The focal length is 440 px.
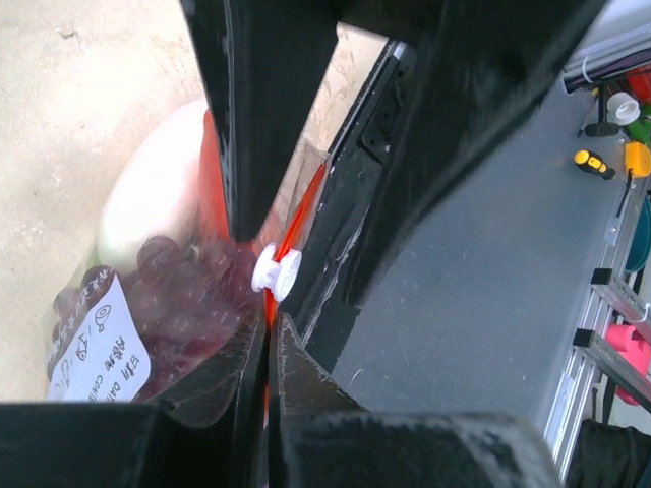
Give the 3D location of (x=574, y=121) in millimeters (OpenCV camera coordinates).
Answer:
(405, -201, 746)

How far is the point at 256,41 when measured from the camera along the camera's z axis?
0.330 feet

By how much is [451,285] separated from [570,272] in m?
0.27

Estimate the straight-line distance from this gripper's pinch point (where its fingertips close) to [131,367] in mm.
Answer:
79

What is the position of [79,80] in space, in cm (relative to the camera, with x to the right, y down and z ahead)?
(-20.6, -13.7, 35.1)

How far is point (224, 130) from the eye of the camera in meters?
0.11

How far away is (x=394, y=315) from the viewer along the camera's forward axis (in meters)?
0.52

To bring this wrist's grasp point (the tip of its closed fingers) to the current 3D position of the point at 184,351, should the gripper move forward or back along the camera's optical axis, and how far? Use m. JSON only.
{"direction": "forward", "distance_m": 0.059}

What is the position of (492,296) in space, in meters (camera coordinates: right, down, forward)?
(0.229, 0.072, 0.621)

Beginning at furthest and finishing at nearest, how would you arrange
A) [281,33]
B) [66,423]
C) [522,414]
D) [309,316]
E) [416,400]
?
1. [522,414]
2. [416,400]
3. [309,316]
4. [281,33]
5. [66,423]

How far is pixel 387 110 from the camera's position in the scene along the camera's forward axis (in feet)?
1.72

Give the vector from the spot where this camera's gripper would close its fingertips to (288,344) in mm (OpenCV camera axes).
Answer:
(9, 0, -39)

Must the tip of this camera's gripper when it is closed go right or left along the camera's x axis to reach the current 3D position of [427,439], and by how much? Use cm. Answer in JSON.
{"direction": "right", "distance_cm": 2.6}

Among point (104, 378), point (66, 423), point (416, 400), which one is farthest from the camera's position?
point (416, 400)

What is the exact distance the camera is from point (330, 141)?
1.607 ft

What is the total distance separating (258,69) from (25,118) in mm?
320

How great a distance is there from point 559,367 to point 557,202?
25.6cm

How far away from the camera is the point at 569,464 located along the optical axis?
2.208ft

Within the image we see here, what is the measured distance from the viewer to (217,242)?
0.23 meters

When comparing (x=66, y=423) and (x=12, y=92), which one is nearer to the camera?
(x=66, y=423)

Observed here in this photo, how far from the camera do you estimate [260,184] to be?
13.1 cm

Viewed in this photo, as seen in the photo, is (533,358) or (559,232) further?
(559,232)

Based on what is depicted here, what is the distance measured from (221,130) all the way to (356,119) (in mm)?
414

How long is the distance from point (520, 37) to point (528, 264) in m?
0.66

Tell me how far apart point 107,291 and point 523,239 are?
1.983 feet

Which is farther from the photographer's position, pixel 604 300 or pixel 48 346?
pixel 604 300

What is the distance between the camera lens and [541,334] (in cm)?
68.0
